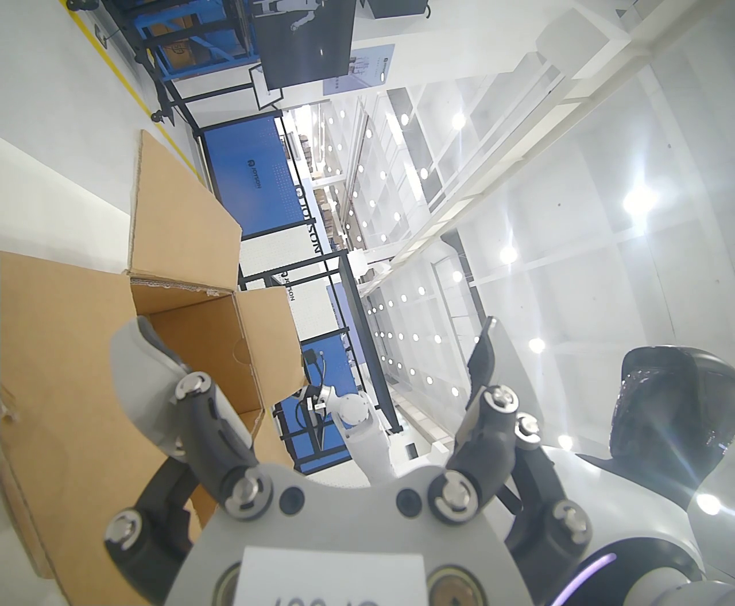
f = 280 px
(1) how far between the point at (478, 140) and the point at (212, 286)
(A) 11.01 m (B) 5.60 m
Solution: (B) 5.60 m
(2) how far between the point at (521, 240) and the point at (215, 162)
(A) 1.06 m (B) 1.75 m (C) 4.82 m (D) 2.91 m
Solution: (C) 4.82 m
(3) how far between the point at (314, 578) and the point at (304, 186)
(A) 0.97 m (B) 3.81 m (C) 7.55 m (D) 1.93 m
Solution: (B) 3.81 m
(4) Check whether the distance from the camera to the point at (304, 186) exceeds 2 m.
(A) No (B) Yes
Solution: (B) Yes
(5) Which is at a greater distance from the camera, the point at (212, 286) or the point at (56, 423)?
(A) the point at (56, 423) (B) the point at (212, 286)
Solution: (B) the point at (212, 286)
(6) Compute the depth of the point at (215, 162) in camera coordinates.
(A) 0.99 m (B) 3.33 m (C) 1.82 m (D) 0.54 m
Solution: (B) 3.33 m
